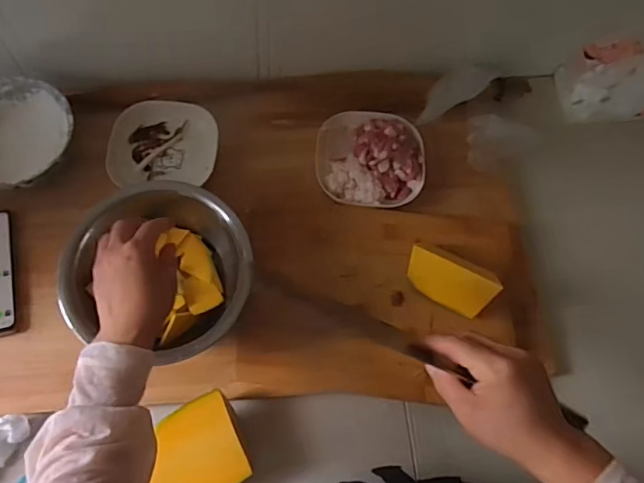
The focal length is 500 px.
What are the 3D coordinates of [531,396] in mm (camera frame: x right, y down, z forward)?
(159, 118, 394)

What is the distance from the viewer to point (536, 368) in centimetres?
40.1

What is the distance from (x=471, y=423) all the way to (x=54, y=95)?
0.628m

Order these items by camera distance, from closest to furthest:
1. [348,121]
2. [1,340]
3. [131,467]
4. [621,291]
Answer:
1. [131,467]
2. [1,340]
3. [348,121]
4. [621,291]

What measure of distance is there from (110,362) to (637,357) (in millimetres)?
865

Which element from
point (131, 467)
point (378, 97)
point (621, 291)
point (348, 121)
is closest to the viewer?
point (131, 467)

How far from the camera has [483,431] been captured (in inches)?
15.82

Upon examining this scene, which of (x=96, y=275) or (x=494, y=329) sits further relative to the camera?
(x=494, y=329)

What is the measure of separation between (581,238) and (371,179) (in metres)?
0.483

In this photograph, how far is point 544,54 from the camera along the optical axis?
3.227ft

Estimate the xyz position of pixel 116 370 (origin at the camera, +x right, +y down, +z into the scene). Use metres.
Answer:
(-0.162, 0.102, 0.380)

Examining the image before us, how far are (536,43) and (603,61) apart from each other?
28.2cm

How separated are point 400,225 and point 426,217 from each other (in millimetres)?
36

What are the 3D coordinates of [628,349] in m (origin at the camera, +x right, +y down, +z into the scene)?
(0.520, 0.184, 0.896)

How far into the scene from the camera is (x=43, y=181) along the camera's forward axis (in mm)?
633

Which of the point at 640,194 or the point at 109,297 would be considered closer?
the point at 109,297

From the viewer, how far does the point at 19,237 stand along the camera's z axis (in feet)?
1.990

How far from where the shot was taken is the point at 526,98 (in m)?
0.769

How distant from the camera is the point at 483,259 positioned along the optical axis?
2.093 ft

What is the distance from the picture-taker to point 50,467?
0.341 m

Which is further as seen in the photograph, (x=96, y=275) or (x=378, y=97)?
(x=378, y=97)

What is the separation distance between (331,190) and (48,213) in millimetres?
373

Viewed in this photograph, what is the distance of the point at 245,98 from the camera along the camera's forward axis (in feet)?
2.331
